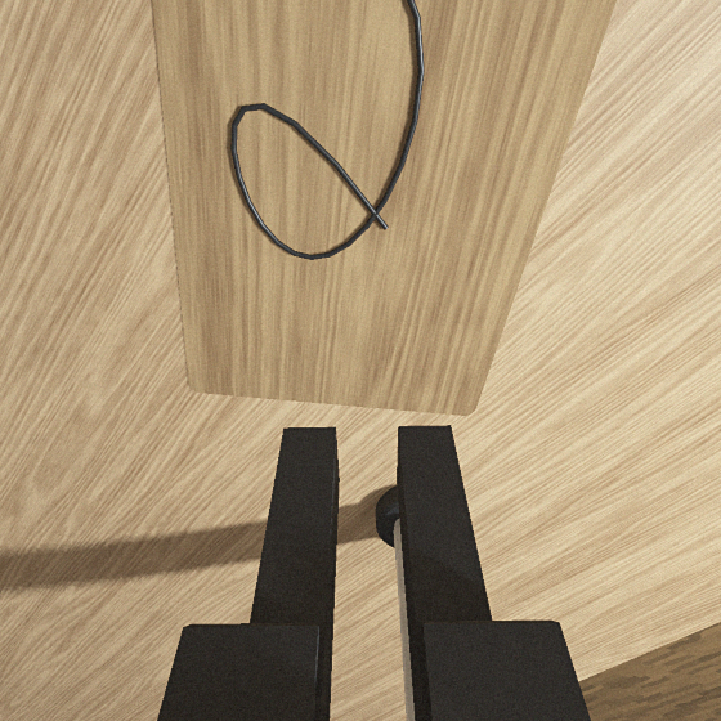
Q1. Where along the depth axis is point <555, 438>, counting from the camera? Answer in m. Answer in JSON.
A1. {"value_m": 0.438}

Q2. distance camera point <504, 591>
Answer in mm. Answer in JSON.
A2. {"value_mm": 583}

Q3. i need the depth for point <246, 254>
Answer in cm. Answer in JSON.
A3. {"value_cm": 33.3}

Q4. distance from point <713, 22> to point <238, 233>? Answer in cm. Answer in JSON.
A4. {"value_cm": 28.8}

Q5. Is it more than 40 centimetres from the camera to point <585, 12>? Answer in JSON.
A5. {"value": false}

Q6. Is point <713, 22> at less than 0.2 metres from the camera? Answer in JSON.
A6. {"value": false}

